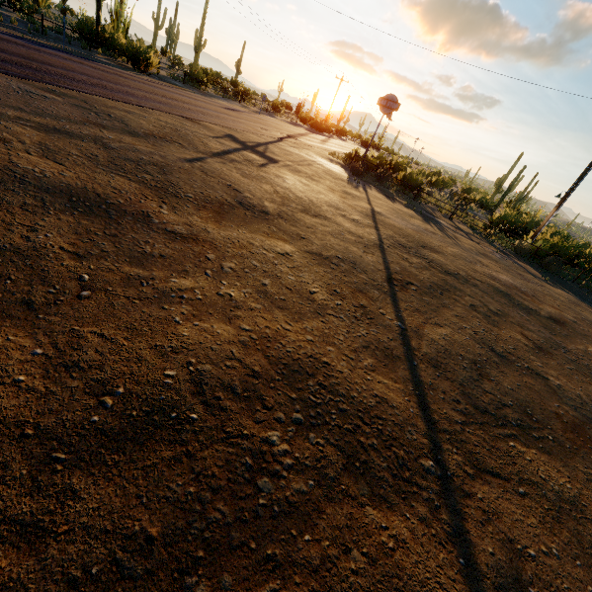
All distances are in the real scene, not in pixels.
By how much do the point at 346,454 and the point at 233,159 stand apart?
30.3ft

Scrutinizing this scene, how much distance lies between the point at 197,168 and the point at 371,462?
7.13m

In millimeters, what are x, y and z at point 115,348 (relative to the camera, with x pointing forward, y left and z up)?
(2724, 1564, -452)

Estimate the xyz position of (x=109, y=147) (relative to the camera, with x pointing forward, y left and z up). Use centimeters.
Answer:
(631, 373, 296)

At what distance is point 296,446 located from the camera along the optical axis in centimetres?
266

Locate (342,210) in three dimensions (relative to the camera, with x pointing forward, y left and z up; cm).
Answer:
(1005, -147, 273)

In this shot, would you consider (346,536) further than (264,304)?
No

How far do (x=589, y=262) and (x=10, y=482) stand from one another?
42.6 m

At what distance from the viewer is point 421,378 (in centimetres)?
423

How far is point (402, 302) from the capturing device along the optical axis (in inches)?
239

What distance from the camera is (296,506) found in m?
2.28

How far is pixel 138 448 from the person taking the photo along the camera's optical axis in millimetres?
2184

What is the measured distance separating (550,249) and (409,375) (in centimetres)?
2066

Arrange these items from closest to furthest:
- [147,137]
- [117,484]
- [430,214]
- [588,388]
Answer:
[117,484], [588,388], [147,137], [430,214]

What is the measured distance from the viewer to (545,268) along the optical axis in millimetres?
17184

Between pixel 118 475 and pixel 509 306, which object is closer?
pixel 118 475

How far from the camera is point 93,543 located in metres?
1.71

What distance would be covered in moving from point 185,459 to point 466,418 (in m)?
3.36

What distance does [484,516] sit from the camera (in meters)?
2.82

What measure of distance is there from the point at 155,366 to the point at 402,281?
562 cm

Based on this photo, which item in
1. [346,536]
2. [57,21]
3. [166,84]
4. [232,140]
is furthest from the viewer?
[57,21]

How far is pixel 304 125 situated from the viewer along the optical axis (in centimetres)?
4798

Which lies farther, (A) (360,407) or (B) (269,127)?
(B) (269,127)
